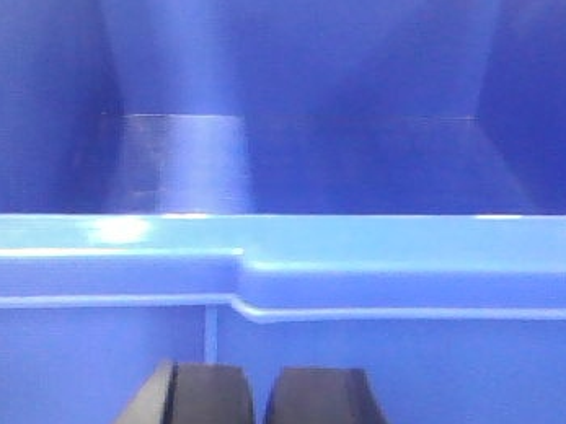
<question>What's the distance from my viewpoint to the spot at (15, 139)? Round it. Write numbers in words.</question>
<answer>thirty-seven centimetres</answer>
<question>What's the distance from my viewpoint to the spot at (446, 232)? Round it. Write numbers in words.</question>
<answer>twenty centimetres</answer>
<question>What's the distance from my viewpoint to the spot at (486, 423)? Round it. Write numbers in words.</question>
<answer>twenty-three centimetres</answer>
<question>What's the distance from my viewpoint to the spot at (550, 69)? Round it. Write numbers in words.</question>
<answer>fifty-four centimetres</answer>
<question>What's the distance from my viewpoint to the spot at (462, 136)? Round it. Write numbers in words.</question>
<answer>sixty-four centimetres</answer>
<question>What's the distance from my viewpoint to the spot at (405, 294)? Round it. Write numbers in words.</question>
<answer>nineteen centimetres</answer>
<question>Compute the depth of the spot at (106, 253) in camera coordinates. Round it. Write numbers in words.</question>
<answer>eighteen centimetres</answer>
